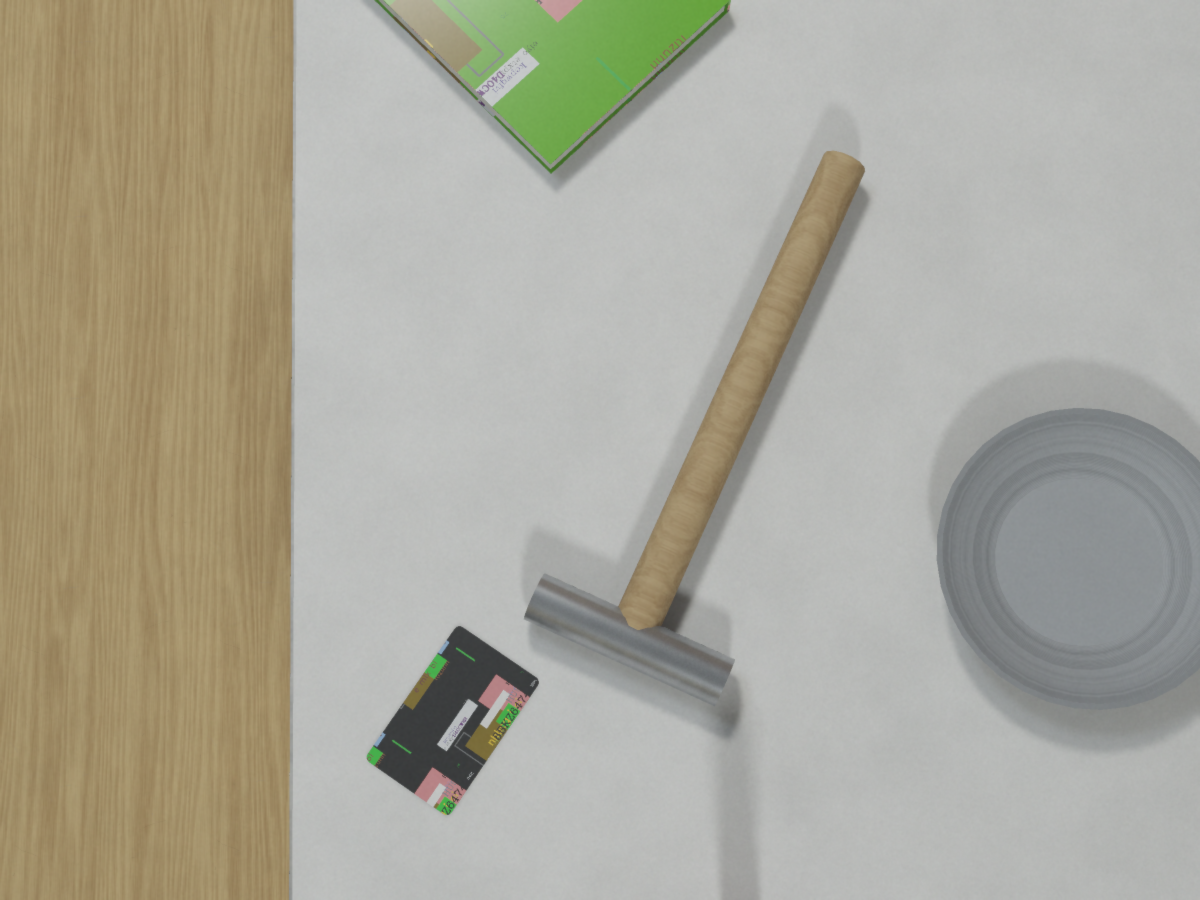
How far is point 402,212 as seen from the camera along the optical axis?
1.026 m

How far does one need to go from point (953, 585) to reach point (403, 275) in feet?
1.129

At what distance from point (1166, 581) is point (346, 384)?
455mm

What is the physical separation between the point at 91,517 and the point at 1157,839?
109.9 cm

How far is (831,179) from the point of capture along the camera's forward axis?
3.296 feet

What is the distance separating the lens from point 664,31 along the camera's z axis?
103.2cm

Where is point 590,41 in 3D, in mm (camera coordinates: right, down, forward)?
(-5, -230, 1031)

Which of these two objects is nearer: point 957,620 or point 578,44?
point 957,620

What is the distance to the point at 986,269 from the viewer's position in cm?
102.1

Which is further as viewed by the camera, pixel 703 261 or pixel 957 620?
pixel 703 261

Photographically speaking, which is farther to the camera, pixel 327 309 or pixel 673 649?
pixel 327 309

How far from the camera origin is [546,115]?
40.21 inches

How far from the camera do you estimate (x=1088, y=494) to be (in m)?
0.991

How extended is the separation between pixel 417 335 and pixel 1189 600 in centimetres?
43.9

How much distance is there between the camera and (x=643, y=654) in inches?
37.46

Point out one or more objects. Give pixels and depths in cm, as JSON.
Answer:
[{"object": "hammer", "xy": [706, 467], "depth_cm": 97.2}]

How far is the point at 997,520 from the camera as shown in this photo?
0.986 m

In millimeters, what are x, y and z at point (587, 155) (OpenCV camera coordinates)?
(-7, -166, 1034)
